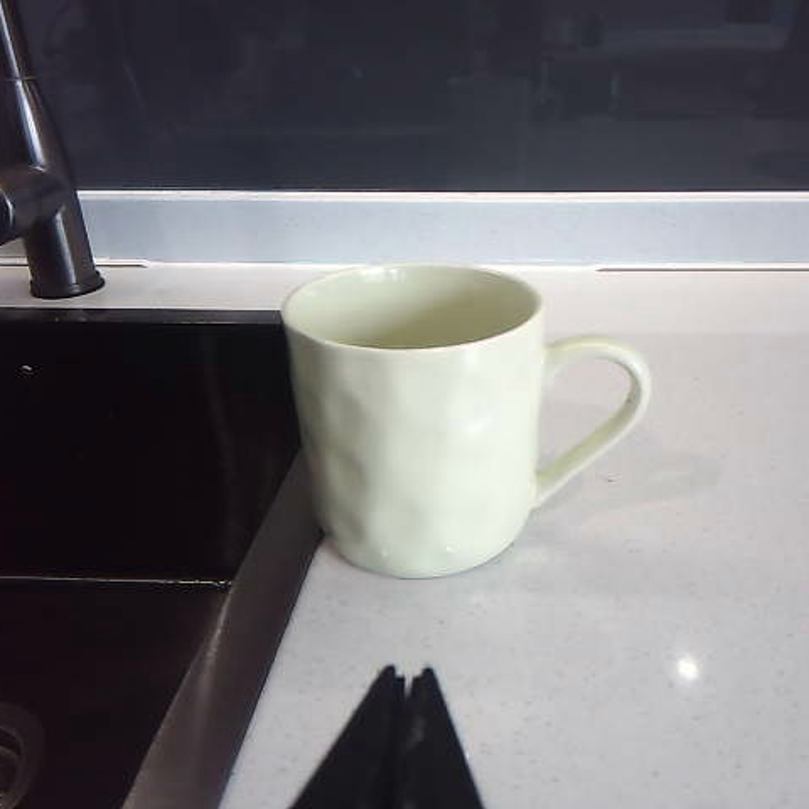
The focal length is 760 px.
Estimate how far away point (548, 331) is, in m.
0.482
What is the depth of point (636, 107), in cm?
56.1
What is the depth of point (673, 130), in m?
0.567
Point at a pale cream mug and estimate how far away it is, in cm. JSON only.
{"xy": [420, 420], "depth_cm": 24.4}
